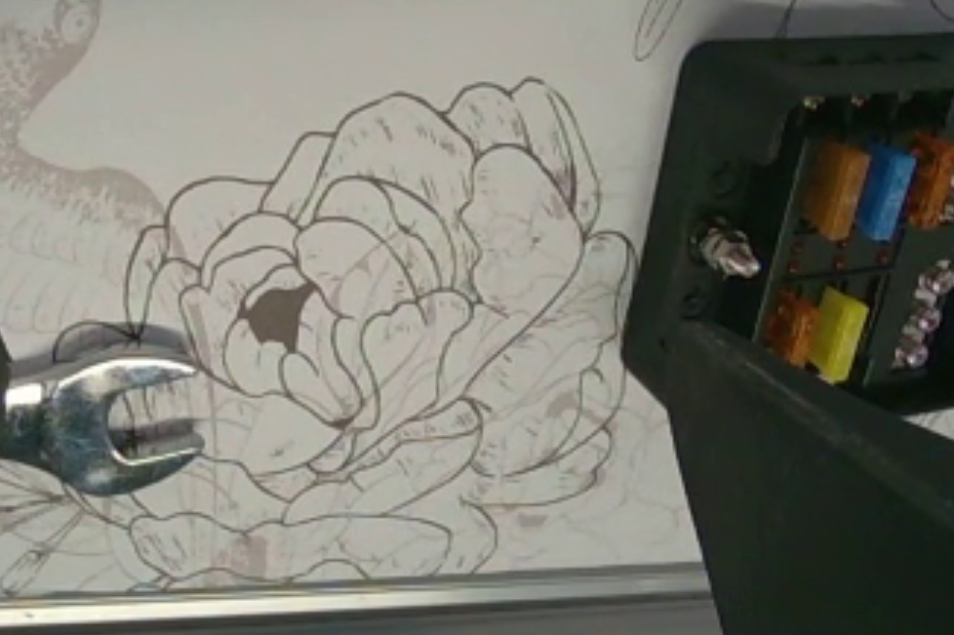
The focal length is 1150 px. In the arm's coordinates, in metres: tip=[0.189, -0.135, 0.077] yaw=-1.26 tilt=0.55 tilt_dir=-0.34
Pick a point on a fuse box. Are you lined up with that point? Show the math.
Fuse box: at (829, 171)
Going straight down, the gripper lands at: (173, 140)
Gap right in the image ≈ 0.128 m
Gap up in the image ≈ -0.014 m
Image right, in the arm's axes = (cos(yaw), sin(yaw)) = (cos(-1.26), sin(-1.26)) = (0.306, -0.952)
Image up, in the arm's axes = (-sin(yaw), cos(yaw)) = (0.952, 0.306)
Move = gap right × image right + gap up × image up = 0.128 × (0.306, -0.952) + (-0.014) × (0.952, 0.306) = (0.026, -0.126) m
Target = tip + move = (0.189, -0.135) + (0.026, -0.126) = (0.215, -0.261) m
Distance to move = √(0.026² + (-0.126)²) = 0.129 m
Lined up (within 0.02 m)? 0.129 ≥ 0.02, so no
